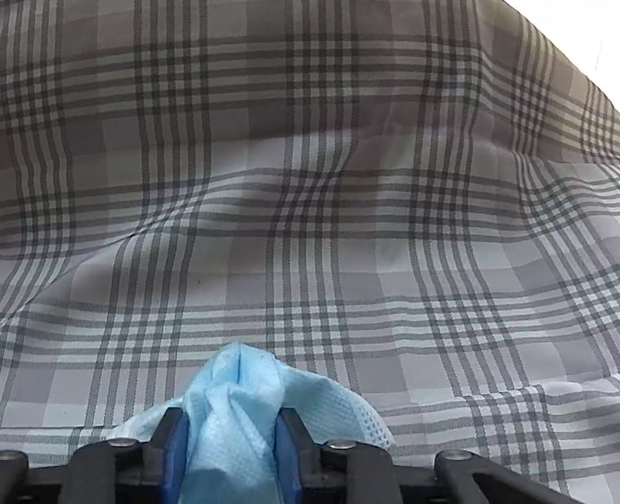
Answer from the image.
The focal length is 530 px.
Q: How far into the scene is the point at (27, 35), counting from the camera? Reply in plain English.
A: Measured from the camera, the point at (27, 35) is 30.8 centimeters away.
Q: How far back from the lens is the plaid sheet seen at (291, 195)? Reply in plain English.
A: The camera sees the plaid sheet seen at (291, 195) at a depth of 34.6 centimeters.
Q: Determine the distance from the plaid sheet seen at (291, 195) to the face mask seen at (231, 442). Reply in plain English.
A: The distance from the plaid sheet seen at (291, 195) to the face mask seen at (231, 442) is 24.5 centimeters.
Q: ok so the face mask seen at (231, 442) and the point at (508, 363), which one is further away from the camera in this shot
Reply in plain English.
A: When the face mask seen at (231, 442) and the point at (508, 363) are compared by camera distance, the farther is the point at (508, 363).
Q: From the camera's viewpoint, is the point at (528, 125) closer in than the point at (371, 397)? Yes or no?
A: no
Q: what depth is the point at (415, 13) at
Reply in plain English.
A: The depth of the point at (415, 13) is 34.4 centimeters.
